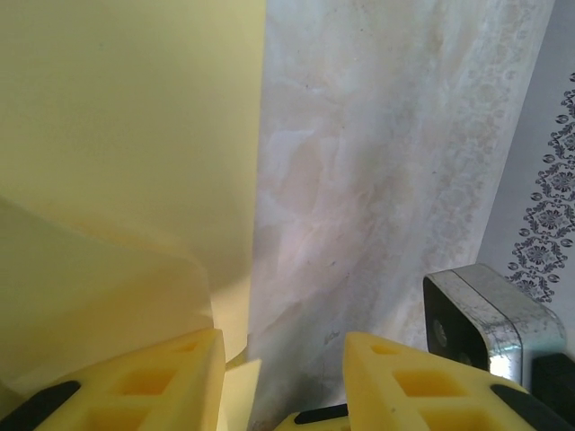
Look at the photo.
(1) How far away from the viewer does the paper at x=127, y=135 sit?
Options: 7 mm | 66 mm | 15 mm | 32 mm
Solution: 66 mm
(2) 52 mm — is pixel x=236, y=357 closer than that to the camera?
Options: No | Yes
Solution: No
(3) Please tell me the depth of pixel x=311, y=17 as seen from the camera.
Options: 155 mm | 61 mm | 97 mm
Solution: 97 mm
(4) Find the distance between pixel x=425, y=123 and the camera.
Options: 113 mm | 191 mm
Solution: 191 mm
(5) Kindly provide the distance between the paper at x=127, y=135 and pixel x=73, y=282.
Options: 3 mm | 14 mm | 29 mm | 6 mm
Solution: 29 mm
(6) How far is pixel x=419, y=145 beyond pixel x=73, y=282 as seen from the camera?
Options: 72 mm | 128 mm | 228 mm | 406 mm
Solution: 128 mm
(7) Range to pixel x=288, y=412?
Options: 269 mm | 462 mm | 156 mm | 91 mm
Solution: 156 mm
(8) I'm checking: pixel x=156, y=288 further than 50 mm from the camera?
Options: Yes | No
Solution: Yes
